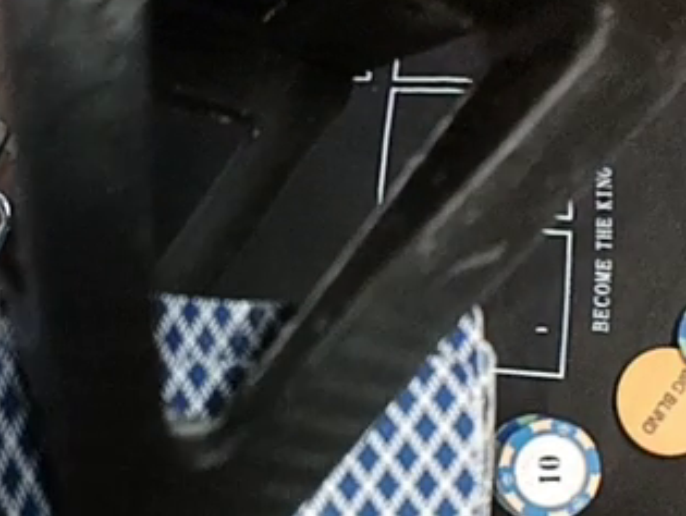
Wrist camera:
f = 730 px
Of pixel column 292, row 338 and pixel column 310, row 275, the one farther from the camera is pixel column 310, row 275.
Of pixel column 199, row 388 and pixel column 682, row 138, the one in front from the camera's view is pixel column 199, row 388.
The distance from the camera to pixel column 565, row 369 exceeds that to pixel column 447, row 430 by 9.6 inches.
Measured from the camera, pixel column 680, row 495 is 11.1 inches away.
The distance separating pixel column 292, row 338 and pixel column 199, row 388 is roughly 0.4 inches.
